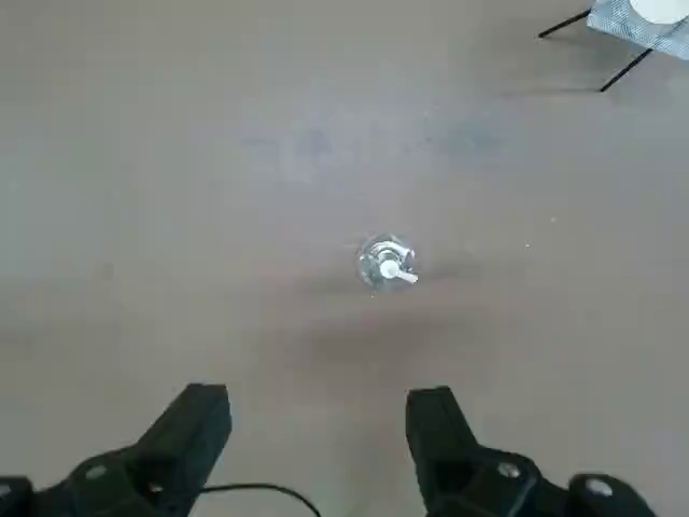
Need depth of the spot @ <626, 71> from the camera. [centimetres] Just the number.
53.5
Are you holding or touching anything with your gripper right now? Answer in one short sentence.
No, the gripper is open and empty.
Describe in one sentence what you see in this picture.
A small clear object with a white spout-like top sits near the middle of a plain greyish-beige surface, with two black gripper jaws at the bottom and part of a pale blue patterned object with thin black legs at the top right.
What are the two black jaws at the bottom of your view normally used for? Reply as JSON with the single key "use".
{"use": "gripping and moving objects"}
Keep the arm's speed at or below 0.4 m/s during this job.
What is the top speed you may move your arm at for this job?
0.4 m/s
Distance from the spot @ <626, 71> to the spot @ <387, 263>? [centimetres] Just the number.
39.9
